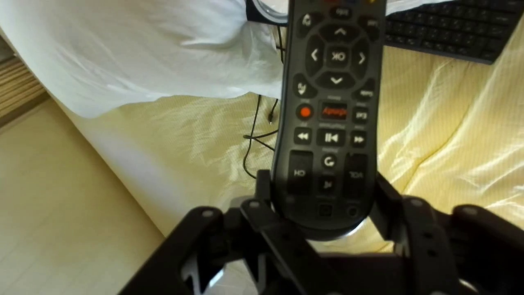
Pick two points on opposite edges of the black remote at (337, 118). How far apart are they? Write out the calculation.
True size: about 4.4 cm
Edge pixels: (280, 116), (376, 121)
Size in pixels = sqrt((376 - 280)^2 + (121 - 116)^2) = 96 px
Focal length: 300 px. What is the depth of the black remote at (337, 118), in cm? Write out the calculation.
Depth = focal length * true size / size in pixels = 300 * 4.4 / 96 = 13.8 cm
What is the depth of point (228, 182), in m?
0.98
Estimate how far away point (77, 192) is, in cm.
111.0
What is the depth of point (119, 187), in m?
1.21
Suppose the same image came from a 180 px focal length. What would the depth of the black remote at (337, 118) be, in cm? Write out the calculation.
Depth = focal length * true size / size in pixels = 180 * 4.4 / 96 = 8.3 cm
